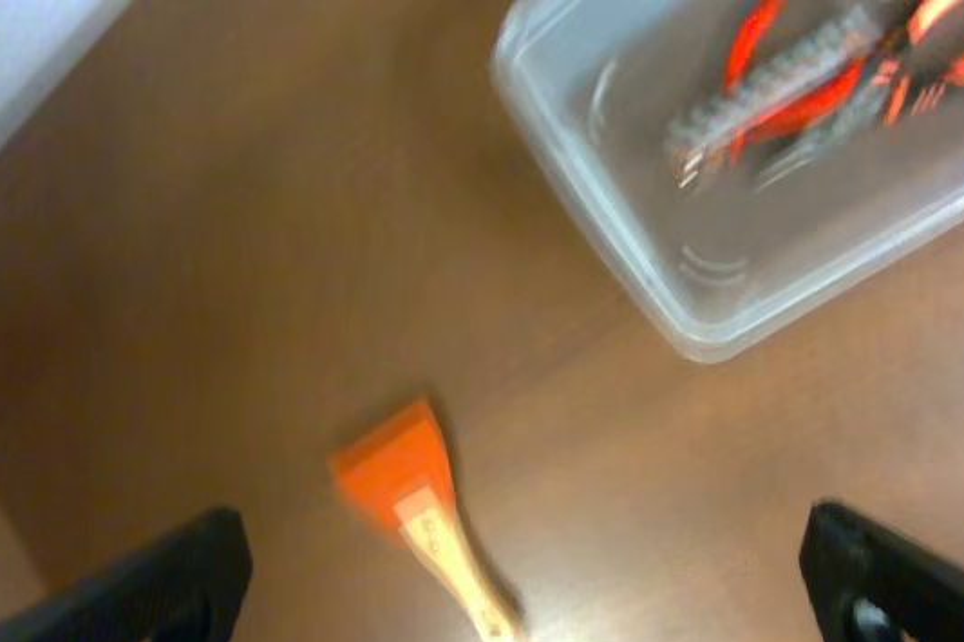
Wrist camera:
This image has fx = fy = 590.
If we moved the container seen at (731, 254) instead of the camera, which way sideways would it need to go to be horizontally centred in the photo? left
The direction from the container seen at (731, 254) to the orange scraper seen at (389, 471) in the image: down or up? down
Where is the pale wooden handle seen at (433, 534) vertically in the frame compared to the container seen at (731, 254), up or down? down
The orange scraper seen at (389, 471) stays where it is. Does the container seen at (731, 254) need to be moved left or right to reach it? left
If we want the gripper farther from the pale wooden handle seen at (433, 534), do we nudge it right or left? right
